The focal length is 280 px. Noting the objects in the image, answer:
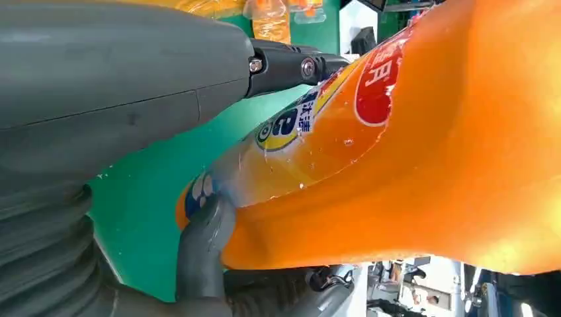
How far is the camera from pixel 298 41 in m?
0.61

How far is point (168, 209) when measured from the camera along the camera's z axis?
1.145ft

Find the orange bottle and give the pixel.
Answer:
(431, 185)

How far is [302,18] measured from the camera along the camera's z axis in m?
0.56

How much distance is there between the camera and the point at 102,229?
0.28 m

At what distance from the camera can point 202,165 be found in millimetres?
396
